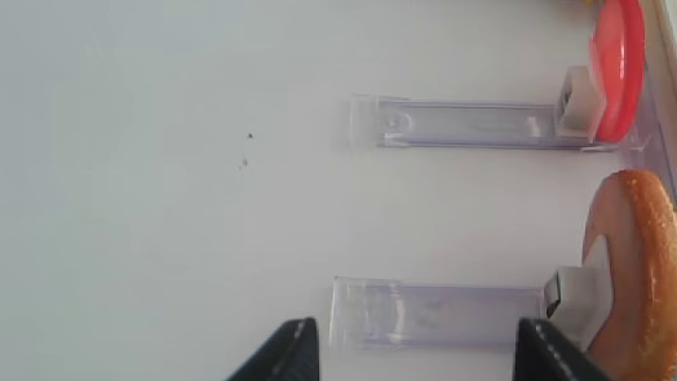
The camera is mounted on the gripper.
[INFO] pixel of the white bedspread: Not in the image
